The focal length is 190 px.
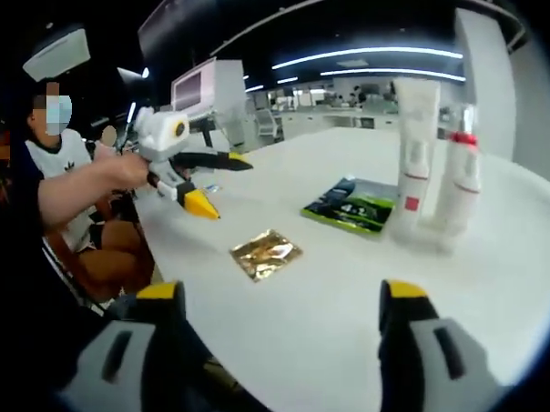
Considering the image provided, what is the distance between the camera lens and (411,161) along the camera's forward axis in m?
0.146

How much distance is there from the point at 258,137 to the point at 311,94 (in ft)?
7.193

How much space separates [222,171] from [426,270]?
1.700ft

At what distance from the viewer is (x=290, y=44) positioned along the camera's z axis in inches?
125.68

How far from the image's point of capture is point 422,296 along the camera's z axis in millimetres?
72

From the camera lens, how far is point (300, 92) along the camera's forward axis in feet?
14.495

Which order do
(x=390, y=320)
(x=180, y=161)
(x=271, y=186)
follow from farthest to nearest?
(x=271, y=186)
(x=180, y=161)
(x=390, y=320)

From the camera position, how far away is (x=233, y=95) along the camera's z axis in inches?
149.55

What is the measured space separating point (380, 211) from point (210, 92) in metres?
0.717

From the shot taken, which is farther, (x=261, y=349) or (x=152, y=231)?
(x=152, y=231)

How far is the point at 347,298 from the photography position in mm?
147

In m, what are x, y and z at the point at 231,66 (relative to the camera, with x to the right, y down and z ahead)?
(-1.050, -3.273, 3.559)

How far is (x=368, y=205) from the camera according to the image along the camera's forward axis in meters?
0.264

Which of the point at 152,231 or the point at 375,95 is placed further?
the point at 375,95

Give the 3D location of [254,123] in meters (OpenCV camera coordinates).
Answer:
(-0.409, -1.617, 3.486)

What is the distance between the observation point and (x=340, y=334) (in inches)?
4.67

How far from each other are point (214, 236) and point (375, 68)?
529.9 cm

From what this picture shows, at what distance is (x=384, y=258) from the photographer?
0.176m

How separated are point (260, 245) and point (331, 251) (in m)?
0.084

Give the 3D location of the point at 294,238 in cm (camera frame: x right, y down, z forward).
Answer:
(2.4, 4.0, 23.3)

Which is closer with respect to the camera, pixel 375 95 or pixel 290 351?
pixel 290 351

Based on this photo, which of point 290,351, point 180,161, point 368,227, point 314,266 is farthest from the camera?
point 180,161

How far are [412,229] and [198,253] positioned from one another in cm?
25.6
